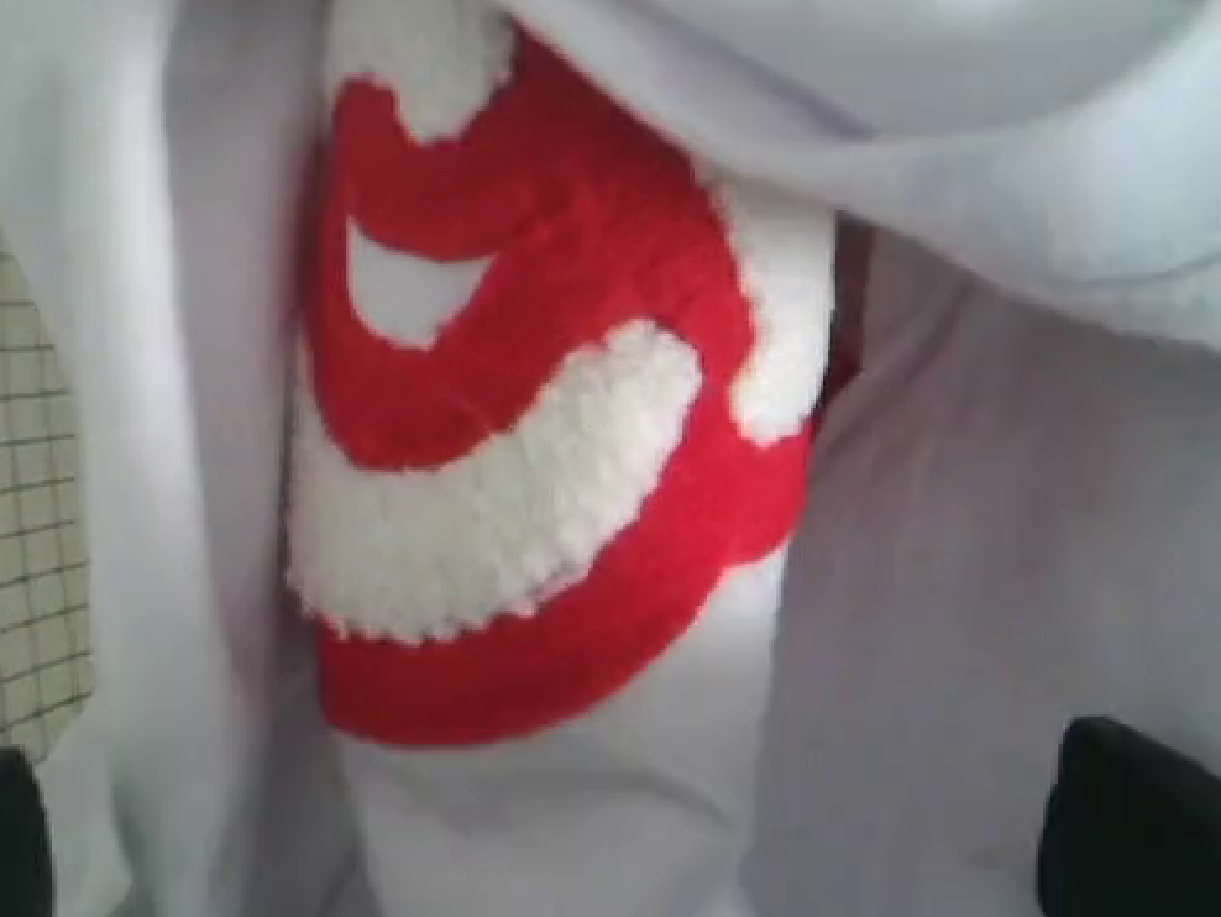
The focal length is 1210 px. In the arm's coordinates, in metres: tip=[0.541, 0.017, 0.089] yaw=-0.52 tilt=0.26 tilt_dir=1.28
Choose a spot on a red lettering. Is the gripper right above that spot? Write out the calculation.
Red lettering: at (530, 676)
Where the gripper would land: (539, 818)
Gap right in the image ~ -0.001 m
Gap up in the image ~ 0.017 m
Image right, in the arm's axes = (cos(yaw), sin(yaw)) = (cos(-0.52), sin(-0.52)) = (0.868, -0.497)
Image up, in the arm's axes = (-sin(yaw), cos(yaw)) = (0.497, 0.868)
Move = gap right * image right + gap up * image up = -0.001 * (0.868, -0.497) + 0.017 * (0.497, 0.868) = (0.008, 0.015) m
New position = tip + move = (0.541, 0.017) + (0.008, 0.015) = (0.549, 0.032) m
Distance to move = sqrt(0.008**2 + 0.015**2) = 0.017 m
Lined up (within 0.02 m)? 0.017 < 0.02, so yes
